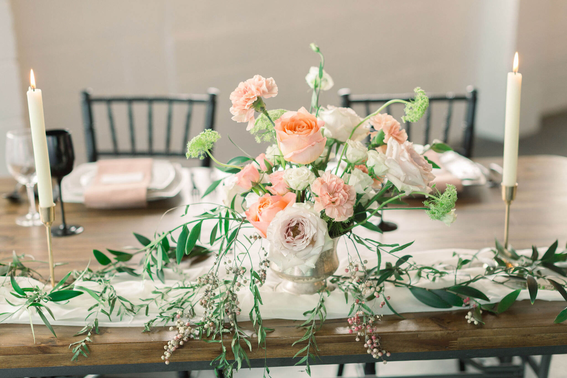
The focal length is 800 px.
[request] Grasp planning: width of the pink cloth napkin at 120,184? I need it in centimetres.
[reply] Maybe 11.0 centimetres.
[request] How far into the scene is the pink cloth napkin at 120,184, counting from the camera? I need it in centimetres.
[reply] 165.1 centimetres.
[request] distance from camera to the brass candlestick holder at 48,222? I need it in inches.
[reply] Roughly 47.9 inches.
